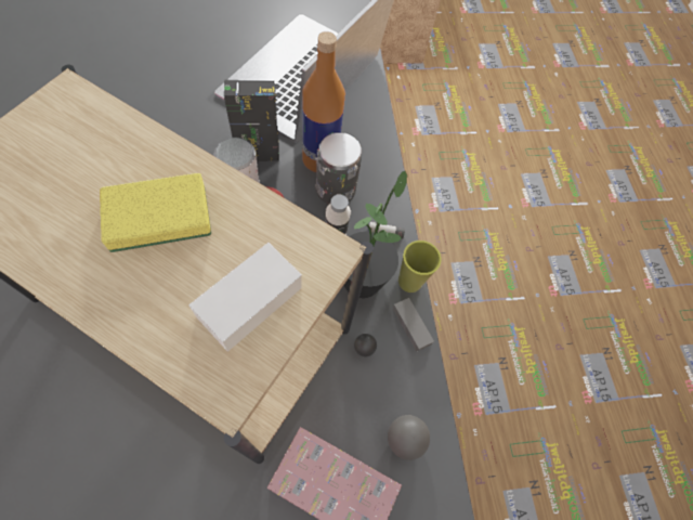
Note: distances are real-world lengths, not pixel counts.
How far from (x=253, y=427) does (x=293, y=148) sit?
1.867ft

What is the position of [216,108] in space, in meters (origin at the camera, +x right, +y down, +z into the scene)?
(-0.287, -0.333, 1.049)

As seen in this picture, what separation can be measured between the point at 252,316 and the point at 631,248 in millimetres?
1722

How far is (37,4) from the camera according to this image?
1.142 m

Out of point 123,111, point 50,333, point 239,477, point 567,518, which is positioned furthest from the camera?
point 567,518

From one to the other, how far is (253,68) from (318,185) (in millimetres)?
371

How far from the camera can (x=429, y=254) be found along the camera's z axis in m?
0.844

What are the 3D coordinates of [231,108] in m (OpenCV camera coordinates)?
(-0.207, -0.272, 0.856)

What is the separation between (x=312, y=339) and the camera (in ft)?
2.696

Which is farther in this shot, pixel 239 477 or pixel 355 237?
pixel 355 237

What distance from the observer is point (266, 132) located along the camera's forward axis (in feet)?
3.016

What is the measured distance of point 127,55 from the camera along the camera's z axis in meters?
1.095

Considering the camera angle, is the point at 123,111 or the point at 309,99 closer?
the point at 123,111

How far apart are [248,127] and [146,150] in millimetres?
329

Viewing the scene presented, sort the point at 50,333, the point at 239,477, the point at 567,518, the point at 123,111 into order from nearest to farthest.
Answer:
the point at 123,111 < the point at 239,477 < the point at 50,333 < the point at 567,518

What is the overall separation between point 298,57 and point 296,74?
5.4cm

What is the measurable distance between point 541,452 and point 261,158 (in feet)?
3.836

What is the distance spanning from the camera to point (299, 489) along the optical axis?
0.676 metres

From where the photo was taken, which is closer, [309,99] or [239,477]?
[239,477]

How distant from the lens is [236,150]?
0.870m

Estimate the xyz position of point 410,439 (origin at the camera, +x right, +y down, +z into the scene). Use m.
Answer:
(0.097, 0.270, 0.717)

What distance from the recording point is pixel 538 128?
198.1 cm

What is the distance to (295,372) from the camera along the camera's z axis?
79.5cm
